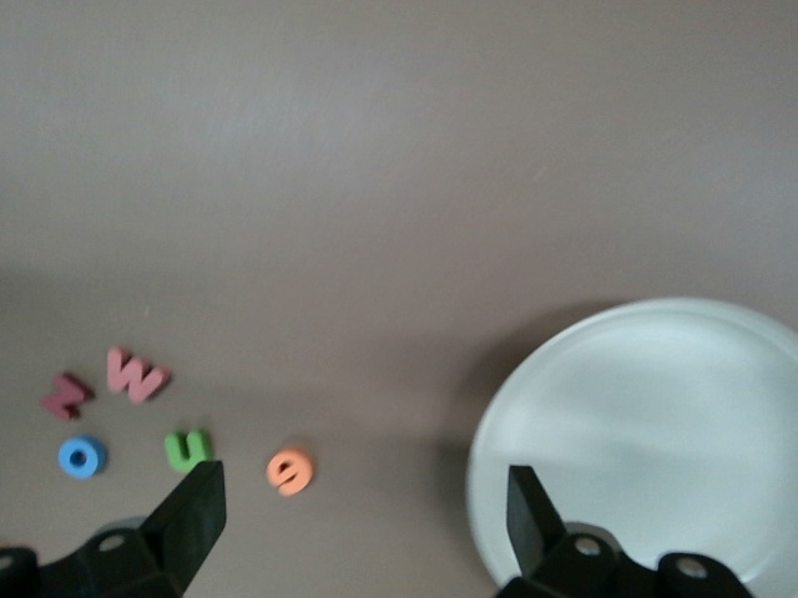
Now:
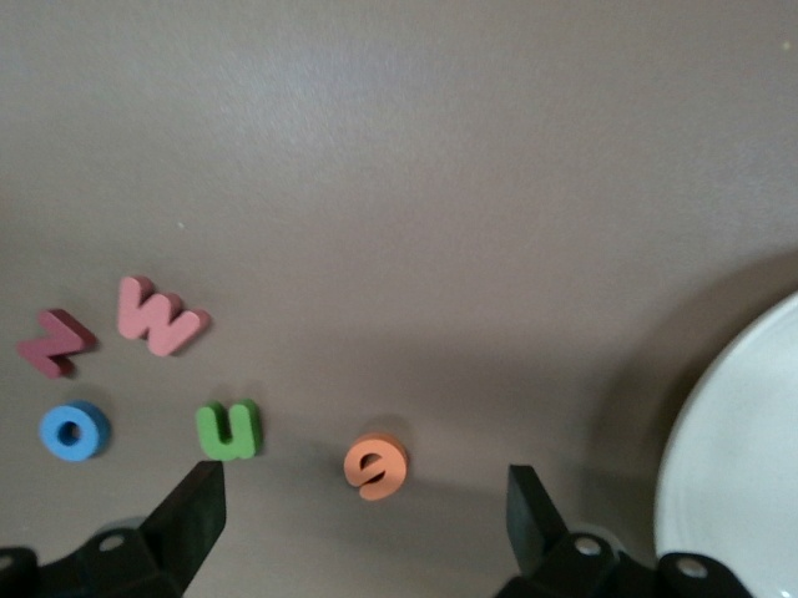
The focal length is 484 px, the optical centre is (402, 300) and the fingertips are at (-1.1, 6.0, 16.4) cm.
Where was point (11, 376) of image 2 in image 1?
[36, 420]
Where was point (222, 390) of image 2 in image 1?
[182, 423]
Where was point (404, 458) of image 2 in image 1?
[310, 464]
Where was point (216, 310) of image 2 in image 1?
[174, 368]
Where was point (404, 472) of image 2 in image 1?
[310, 474]
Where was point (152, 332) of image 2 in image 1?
[131, 384]
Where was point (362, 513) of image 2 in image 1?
[283, 504]
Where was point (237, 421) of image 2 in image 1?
[193, 444]
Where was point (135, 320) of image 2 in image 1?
[119, 378]
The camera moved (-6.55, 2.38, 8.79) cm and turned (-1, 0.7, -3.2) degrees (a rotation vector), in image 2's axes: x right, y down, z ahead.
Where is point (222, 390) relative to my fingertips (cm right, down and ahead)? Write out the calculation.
Same point in image 1: (182, 423)
Lens distortion: small
With the camera's turn undone = (182, 423) rotated by (1, -0.7, 3.2) degrees = (169, 402)
Parallax in x = 169 - 222 = -53 px
Pixels from centre = 169 - 402 = -233 px
Depth = (focal length · move right - pixels from centre · move ahead) / parallax = (484 · (-6.55) - (-233) · 8.79) / (-53) = (-3170.2 - (-2048.07)) / (-53) = -1122.13 / (-53) = 21.2 cm
Right of the camera = (x - centre x) · depth / focal length = (222 - 402) · 21.2 / 484 = -7.9 cm
Down from the camera = (y - centre y) · depth / focal length = (390 - 300) · 21.2 / 484 = 3.9 cm
From the fingertips = (right, down, depth) - fingertips = (-7.9, 3.9, 21.2) - (-1.1, 6.0, 16.4) = (-6.8, -2.1, 4.8) cm
Would closing now pinch that exact spot? no
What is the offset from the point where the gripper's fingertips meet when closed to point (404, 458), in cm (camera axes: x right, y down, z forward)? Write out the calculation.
Same point in image 1: (310, 464)
Lens distortion: small
With the camera's turn undone = (310, 464) rotated by (1, -0.7, 3.2) degrees = (296, 450)
Parallax in x = 296 - 404 = -108 px
Pixels from centre = 296 - 402 = -106 px
Depth = (focal length · move right - pixels from centre · move ahead) / parallax = (484 · (-6.55) - (-106) · 8.79) / (-108) = (-3170.2 - (-931.74)) / (-108) = -2238.46 / (-108) = 20.7 cm
Right of the camera = (x - centre x) · depth / focal length = (404 - 402) · 20.7 / 484 = 0.1 cm
Down from the camera = (y - centre y) · depth / focal length = (458 - 300) · 20.7 / 484 = 6.8 cm
From the fingertips = (right, down, depth) - fingertips = (0.1, 6.8, 20.7) - (-1.1, 6.0, 16.4) = (1.2, 0.8, 4.3) cm
Would closing now pinch that exact spot? no
